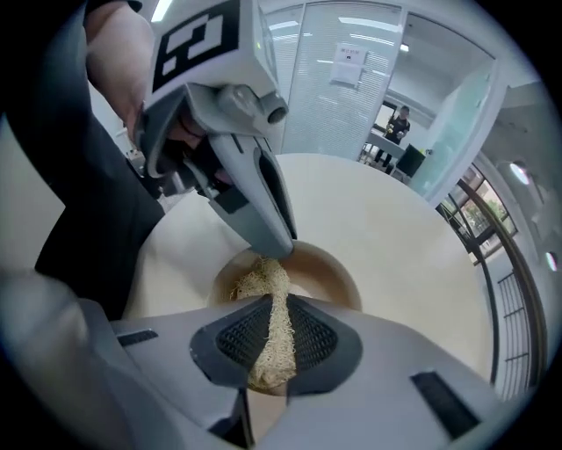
- range to point (270, 182) (inches): 5
- d(point (262, 206), point (191, 282)) (inches): 6
- camera range to point (306, 140) (inches): 57
- depth reading for point (191, 282) (inches): 6
- point-to-point distance point (306, 177)–point (270, 182) (inches): 9
- point (302, 139) camera distance (inches): 57
